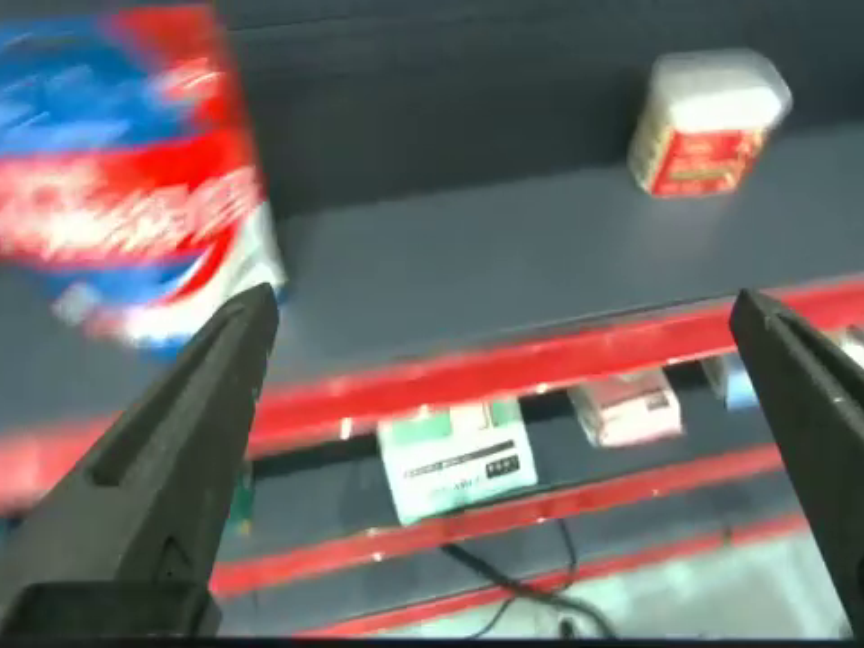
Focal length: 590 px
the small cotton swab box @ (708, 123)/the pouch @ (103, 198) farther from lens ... the small cotton swab box
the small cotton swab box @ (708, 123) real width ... 9 centimetres
